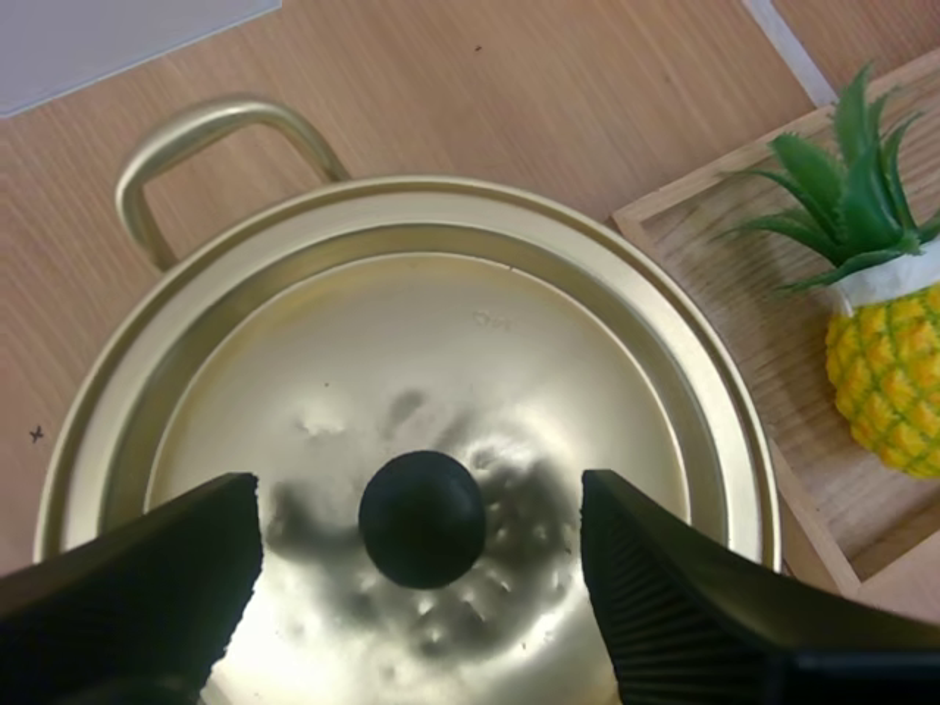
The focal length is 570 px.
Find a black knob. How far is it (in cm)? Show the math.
Pixel: (422, 516)
Edges: (422, 451), (422, 589)
Size in the image = 589 − 451 = 138 px
True size ≈ 3.0 cm
Distance from the camera = focal length × true size / size in the image = 570 × 3.0 / 138 = 12.4 cm
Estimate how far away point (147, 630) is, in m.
0.080
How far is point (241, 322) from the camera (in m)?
0.143
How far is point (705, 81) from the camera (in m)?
0.249
